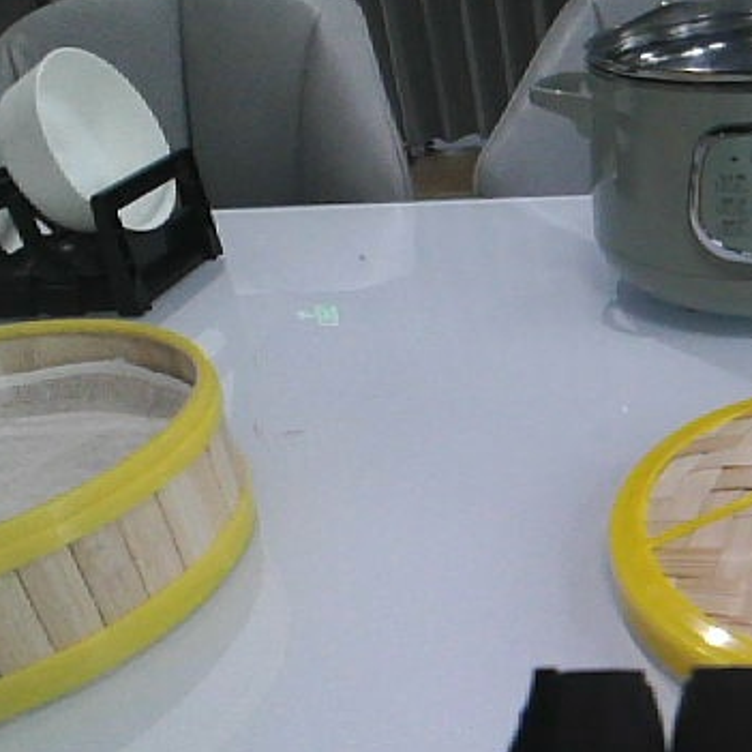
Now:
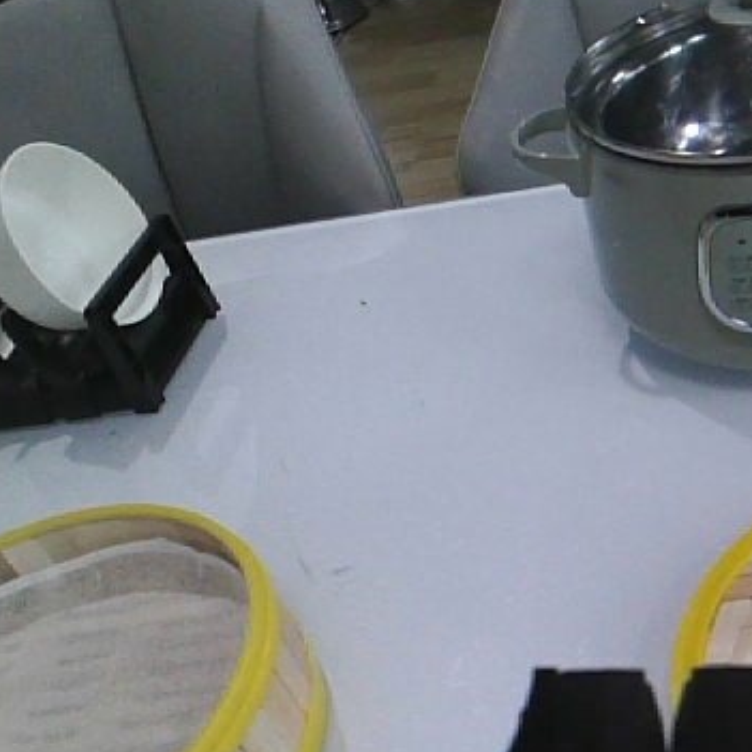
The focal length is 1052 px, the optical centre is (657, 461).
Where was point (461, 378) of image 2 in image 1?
[446, 313]
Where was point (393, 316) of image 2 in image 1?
[389, 268]
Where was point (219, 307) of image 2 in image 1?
[222, 251]
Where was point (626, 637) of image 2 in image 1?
[571, 499]
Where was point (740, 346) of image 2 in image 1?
[721, 276]
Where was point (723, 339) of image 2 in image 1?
[705, 267]
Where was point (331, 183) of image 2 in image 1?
[352, 180]
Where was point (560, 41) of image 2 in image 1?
hidden
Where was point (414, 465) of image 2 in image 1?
[385, 368]
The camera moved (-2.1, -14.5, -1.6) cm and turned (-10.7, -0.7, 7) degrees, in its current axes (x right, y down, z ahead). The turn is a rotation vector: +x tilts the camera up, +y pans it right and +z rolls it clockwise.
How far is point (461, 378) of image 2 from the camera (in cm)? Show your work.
Match in image 1: (446, 313)
Lens distortion: small
Corrected for the turn = (446, 313) rotated by (10.7, 0.7, -7) degrees = (421, 134)
Parallax in y = 134 - 378 = -244 px
Pixels from centre = 134 - 461 = -327 px
Depth = (focal length · move down - pixels from centre · move ahead) / parallax = (1052 · (-14.5) - (-327) · (-1.6)) / (-244) = (-15254 - 523.2) / (-244) = -15777.2 / (-244) = 64.7 cm
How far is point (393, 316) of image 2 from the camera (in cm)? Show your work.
Match in image 1: (389, 268)
Lens distortion: small
Corrected for the turn = (389, 268) rotated by (10.7, 0.7, -7) degrees = (355, 93)
Parallax in y = 93 - 316 = -223 px
Pixels from centre = 93 - 461 = -368 px
Depth = (focal length · move down - pixels from centre · move ahead) / parallax = (1052 · (-14.5) - (-368) · (-1.6)) / (-223) = (-15254 - 588.8) / (-223) = -15842.8 / (-223) = 71.0 cm
